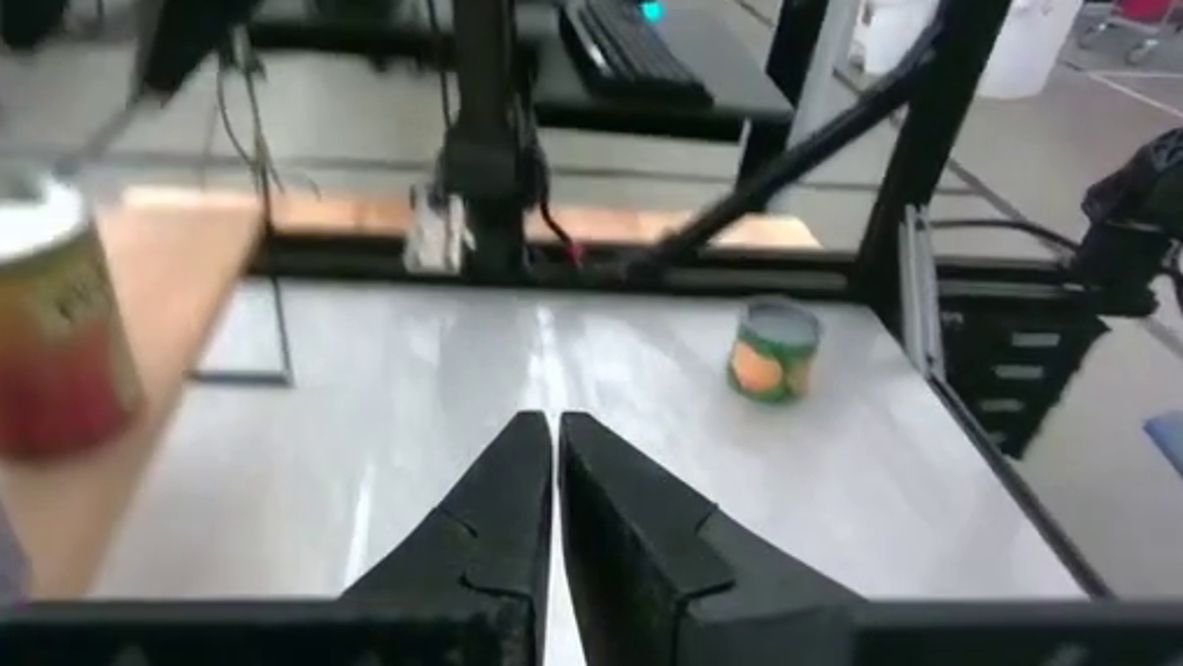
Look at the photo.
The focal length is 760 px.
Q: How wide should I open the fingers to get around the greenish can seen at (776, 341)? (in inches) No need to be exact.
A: approx. 2 inches
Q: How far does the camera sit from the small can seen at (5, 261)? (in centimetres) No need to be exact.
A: approx. 26 centimetres
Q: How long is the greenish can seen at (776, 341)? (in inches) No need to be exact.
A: approx. 3 inches
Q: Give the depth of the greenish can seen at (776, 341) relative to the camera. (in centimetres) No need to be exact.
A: approx. 56 centimetres
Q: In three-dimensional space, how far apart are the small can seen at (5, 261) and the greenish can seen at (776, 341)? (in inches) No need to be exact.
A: approx. 19 inches
